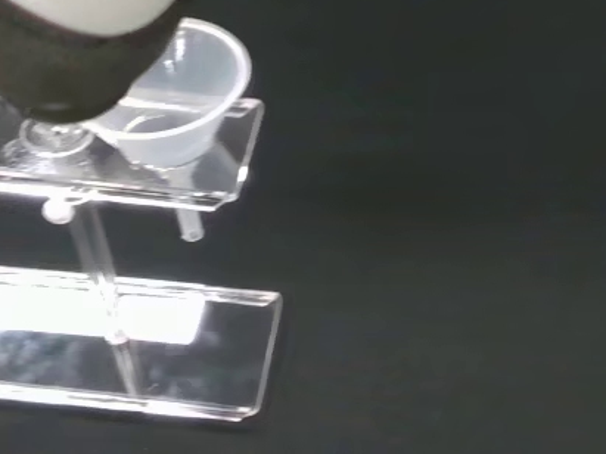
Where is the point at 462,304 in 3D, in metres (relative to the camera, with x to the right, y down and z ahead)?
(0.105, 0.051, 0.591)

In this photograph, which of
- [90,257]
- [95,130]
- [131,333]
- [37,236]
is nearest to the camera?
[95,130]

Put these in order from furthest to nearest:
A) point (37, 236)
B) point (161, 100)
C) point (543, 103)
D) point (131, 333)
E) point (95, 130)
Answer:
1. point (543, 103)
2. point (37, 236)
3. point (131, 333)
4. point (161, 100)
5. point (95, 130)

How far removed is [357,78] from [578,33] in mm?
206

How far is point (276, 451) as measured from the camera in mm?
520

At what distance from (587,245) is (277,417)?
251mm

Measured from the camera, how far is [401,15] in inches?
32.71

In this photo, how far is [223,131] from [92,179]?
0.07 meters

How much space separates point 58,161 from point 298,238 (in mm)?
235

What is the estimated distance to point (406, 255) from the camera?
623 millimetres

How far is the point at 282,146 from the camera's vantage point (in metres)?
0.71

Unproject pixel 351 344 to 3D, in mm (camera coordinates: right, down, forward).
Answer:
(31, 75, 571)

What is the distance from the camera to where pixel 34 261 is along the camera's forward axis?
63.4 centimetres

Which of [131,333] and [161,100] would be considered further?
[131,333]

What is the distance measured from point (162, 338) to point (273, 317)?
0.07m

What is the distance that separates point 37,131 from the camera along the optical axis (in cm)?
45.1

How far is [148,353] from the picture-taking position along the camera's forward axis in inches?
22.49

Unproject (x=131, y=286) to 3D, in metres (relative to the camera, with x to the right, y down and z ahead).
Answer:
(-0.116, 0.041, 0.612)

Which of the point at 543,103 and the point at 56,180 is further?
the point at 543,103

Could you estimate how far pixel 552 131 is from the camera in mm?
710

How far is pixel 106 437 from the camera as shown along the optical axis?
533mm

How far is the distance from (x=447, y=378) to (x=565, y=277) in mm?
118

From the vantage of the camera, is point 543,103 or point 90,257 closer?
point 90,257
